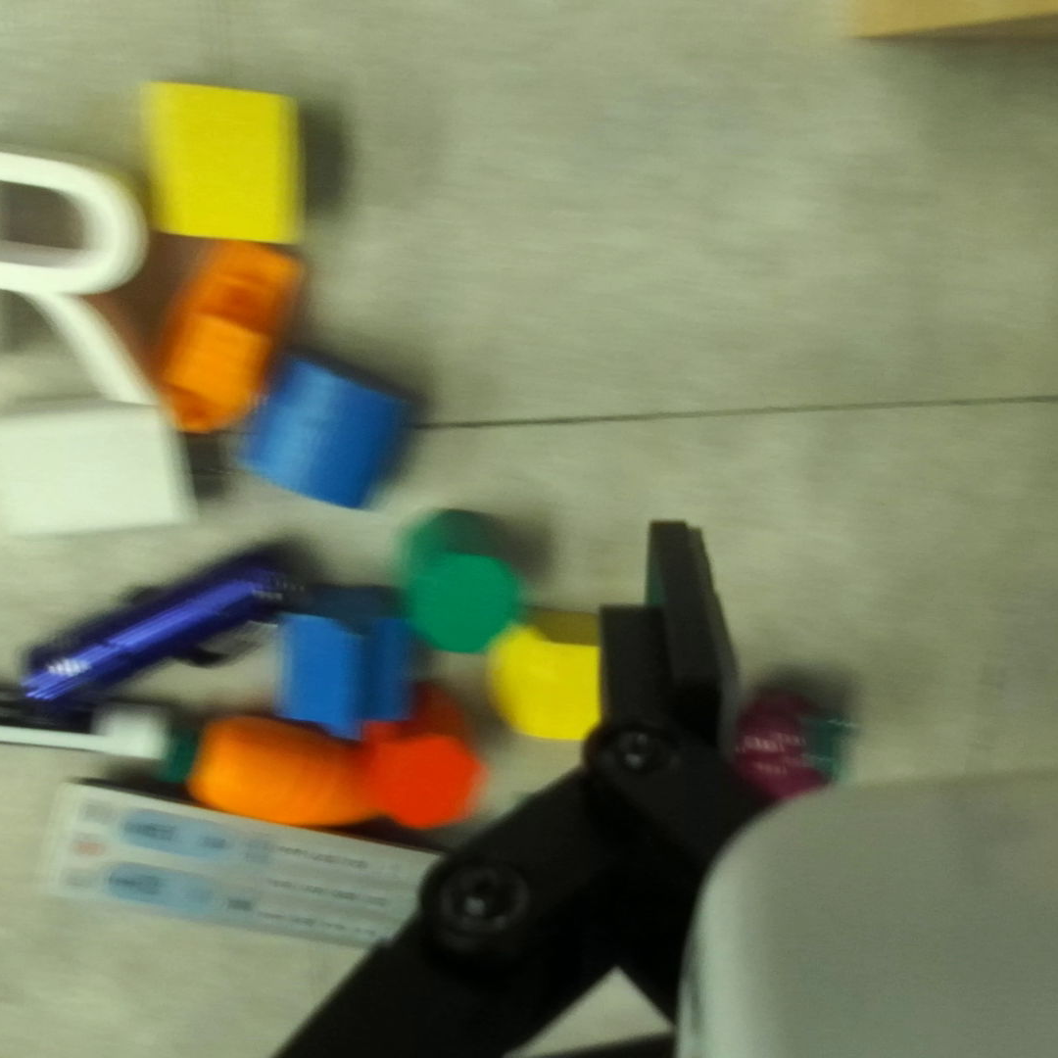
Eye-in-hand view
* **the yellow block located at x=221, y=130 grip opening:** 3.9 cm
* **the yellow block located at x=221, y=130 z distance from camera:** 28.5 cm
